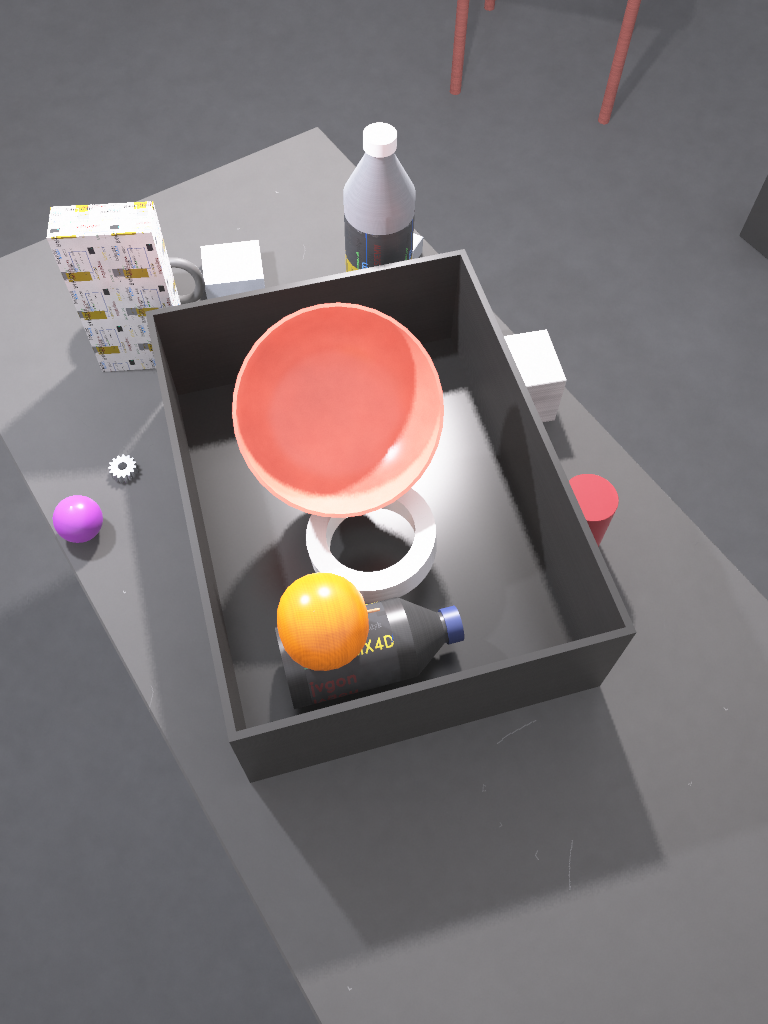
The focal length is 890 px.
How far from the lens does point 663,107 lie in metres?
2.23

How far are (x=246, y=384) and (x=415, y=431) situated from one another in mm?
148

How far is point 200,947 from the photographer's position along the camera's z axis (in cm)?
128.0

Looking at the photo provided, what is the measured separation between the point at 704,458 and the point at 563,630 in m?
1.06

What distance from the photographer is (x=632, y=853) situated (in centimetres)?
68.4

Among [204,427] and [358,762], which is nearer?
[358,762]

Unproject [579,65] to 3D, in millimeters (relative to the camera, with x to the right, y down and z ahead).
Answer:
(509, -1163, 2313)

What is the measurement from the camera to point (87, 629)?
59.87 inches

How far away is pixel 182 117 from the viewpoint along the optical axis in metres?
2.19

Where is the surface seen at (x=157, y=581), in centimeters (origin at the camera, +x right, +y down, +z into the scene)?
(-20.2, 6.2, 79.3)

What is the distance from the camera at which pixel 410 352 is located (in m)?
0.73

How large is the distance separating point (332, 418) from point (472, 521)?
0.541 ft

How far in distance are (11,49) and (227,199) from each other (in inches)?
67.92

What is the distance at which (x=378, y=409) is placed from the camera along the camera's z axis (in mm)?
774

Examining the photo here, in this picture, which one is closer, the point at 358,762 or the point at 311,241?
the point at 358,762

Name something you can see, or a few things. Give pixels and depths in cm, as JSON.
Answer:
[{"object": "bottle", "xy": [378, 204], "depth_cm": 81.1}, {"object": "ball", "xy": [77, 519], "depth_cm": 77.9}]

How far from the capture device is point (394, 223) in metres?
0.83

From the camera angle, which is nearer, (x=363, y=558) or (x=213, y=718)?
(x=213, y=718)
